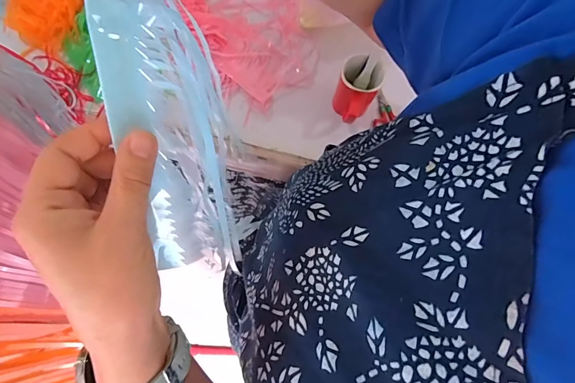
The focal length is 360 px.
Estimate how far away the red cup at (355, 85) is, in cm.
64.3
